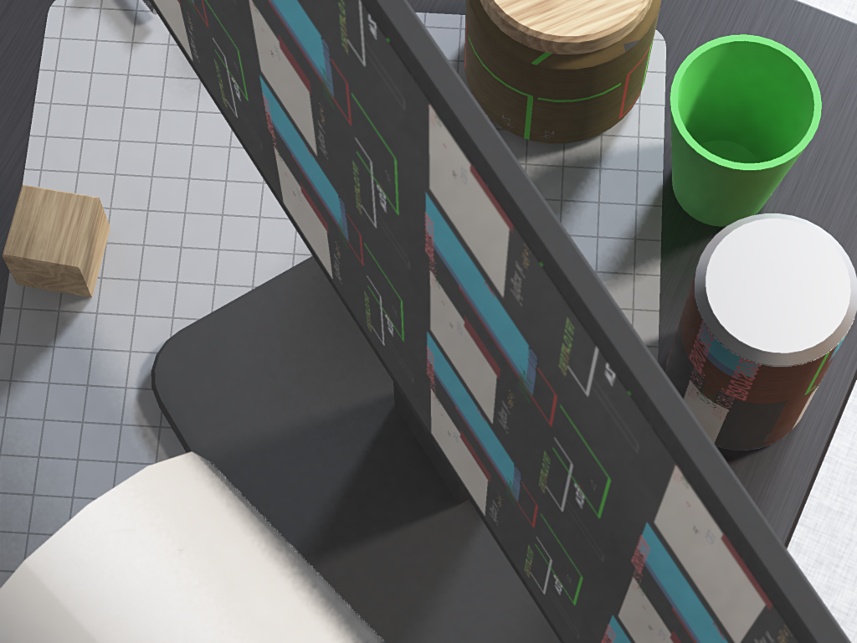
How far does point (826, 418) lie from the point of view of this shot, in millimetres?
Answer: 927 mm.
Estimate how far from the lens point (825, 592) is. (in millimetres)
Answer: 1685 mm.
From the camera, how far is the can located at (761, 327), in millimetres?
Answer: 812 mm.
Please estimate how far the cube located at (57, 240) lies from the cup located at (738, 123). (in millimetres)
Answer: 319 mm.
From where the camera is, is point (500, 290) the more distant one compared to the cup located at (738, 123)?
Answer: No.
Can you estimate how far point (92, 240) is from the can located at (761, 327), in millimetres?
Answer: 310 mm.
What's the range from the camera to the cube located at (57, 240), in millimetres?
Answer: 919 mm.
